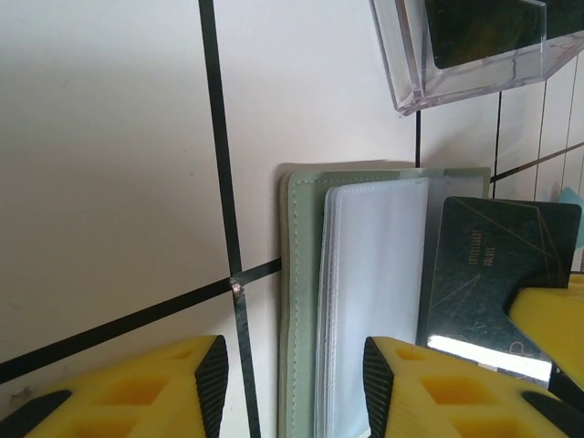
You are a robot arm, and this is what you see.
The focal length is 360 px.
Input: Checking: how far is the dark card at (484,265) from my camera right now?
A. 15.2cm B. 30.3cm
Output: A.
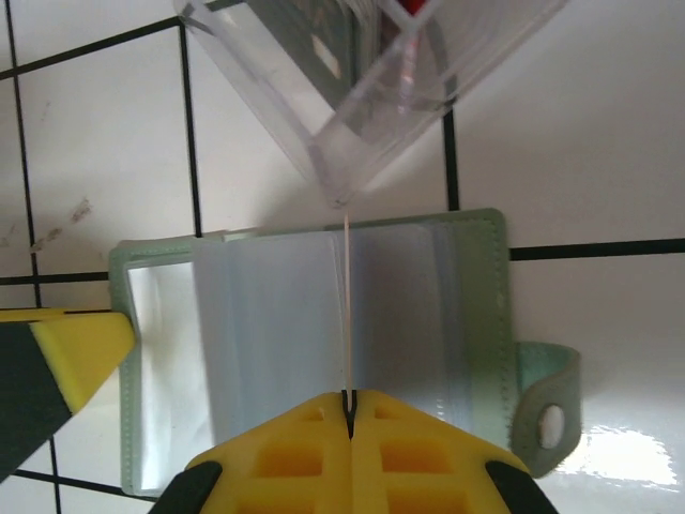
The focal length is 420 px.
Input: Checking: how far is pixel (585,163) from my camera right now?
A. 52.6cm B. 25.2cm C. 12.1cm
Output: C.
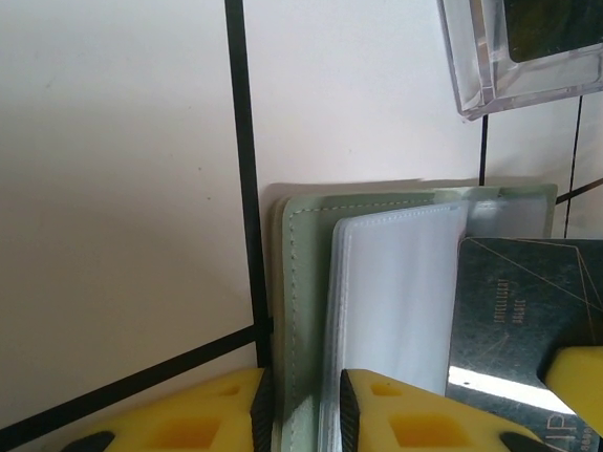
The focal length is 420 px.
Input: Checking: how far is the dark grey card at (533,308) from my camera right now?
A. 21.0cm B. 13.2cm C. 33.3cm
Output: B.
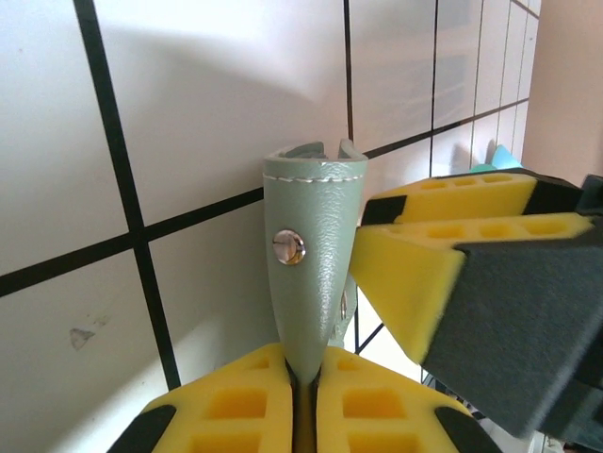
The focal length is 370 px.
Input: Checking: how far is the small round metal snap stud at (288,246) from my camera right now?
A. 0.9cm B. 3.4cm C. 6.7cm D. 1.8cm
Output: C.
